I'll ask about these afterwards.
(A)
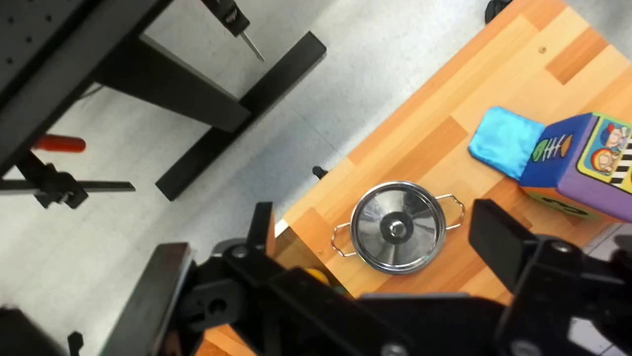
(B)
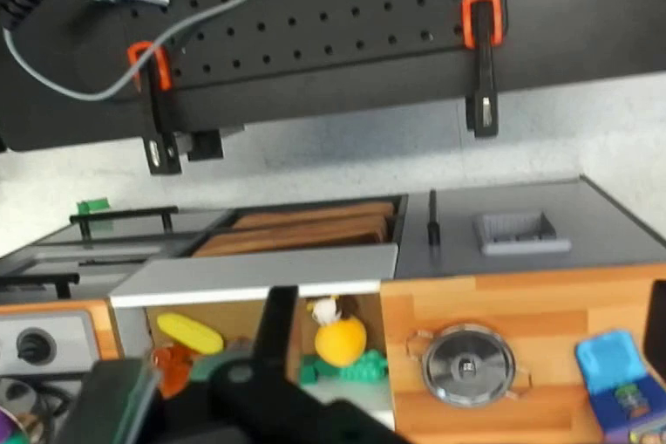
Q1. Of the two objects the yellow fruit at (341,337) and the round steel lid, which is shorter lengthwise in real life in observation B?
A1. the yellow fruit

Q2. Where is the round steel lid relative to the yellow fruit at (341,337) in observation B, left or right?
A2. right

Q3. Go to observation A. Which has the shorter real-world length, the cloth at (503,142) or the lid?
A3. the cloth

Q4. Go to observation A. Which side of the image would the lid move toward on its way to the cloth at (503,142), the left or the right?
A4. right

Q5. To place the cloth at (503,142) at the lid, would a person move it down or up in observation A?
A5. down

